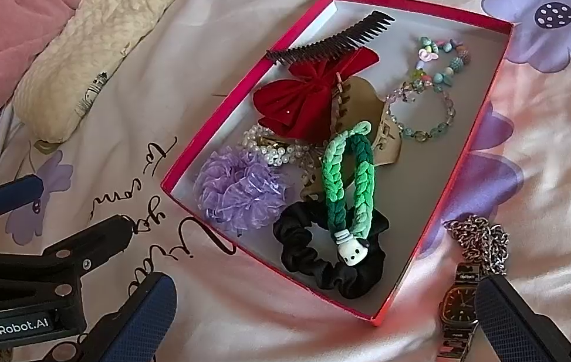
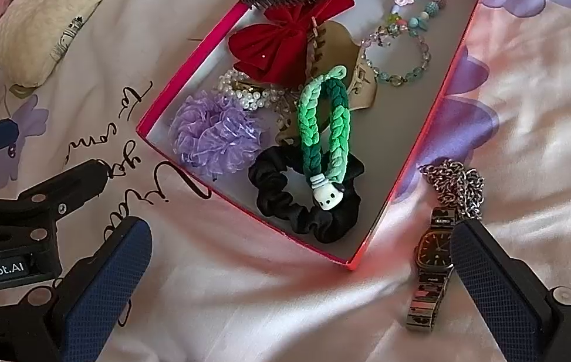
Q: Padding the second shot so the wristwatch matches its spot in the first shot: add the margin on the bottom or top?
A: Top
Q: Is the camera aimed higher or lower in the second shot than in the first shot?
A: Lower
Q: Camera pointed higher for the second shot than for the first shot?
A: No
